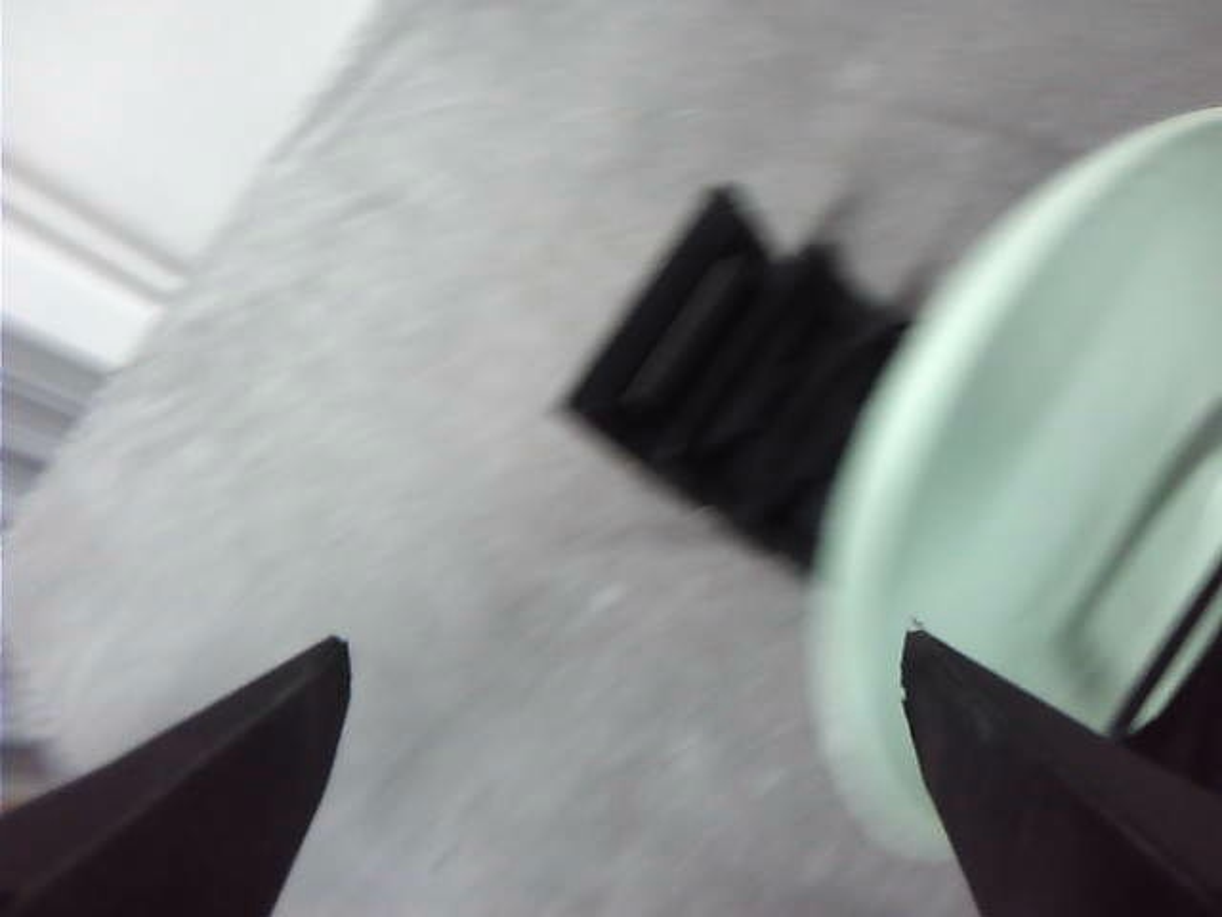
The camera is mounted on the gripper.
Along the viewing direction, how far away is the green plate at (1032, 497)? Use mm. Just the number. 230
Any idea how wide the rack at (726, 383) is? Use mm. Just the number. 106
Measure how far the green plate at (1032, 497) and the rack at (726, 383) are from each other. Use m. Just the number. 0.153
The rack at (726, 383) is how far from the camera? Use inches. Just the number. 14.3
